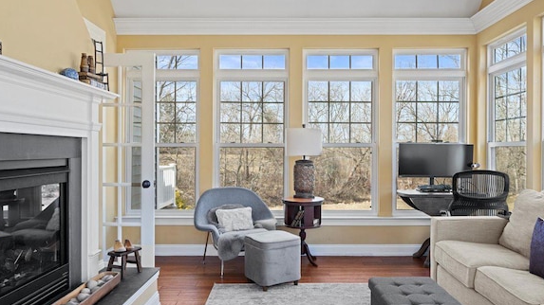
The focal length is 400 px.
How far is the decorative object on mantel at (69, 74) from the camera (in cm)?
293.2
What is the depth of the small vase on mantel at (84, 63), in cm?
320.1
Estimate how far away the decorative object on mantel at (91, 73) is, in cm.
321.2
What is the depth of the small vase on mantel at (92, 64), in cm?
326.5
